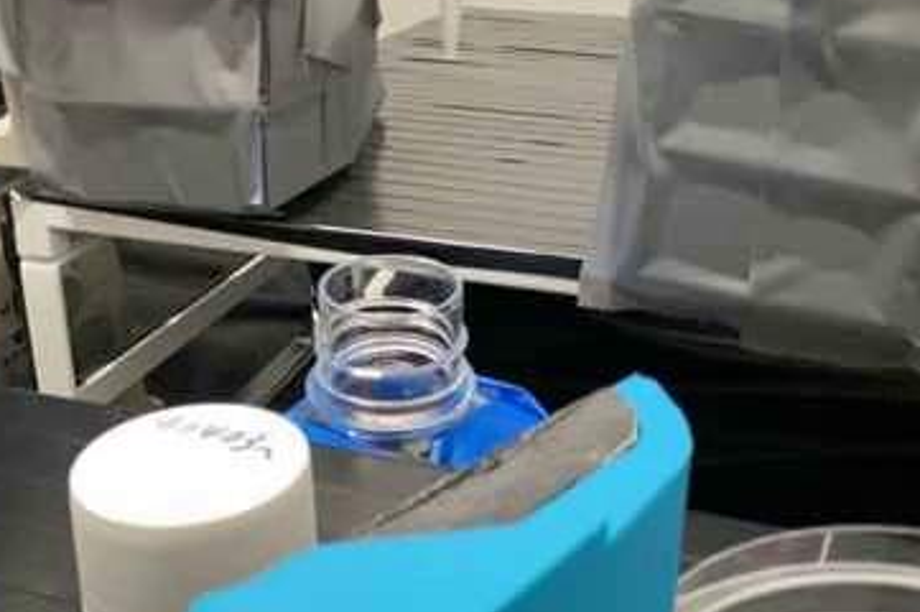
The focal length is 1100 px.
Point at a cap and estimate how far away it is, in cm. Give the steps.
Pixel: (189, 501)
Endpoints: (71, 532), (317, 505)
Size in pixels = √((317 - 71)² + (532 - 505)²) = 247 px
Real size ≈ 3.8 cm
Depth = focal length × real size / size in pixels = 1100 × 3.8 / 247 = 16.9 cm
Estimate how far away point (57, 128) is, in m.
0.370
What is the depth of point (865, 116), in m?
0.275
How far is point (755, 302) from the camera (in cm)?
30.2
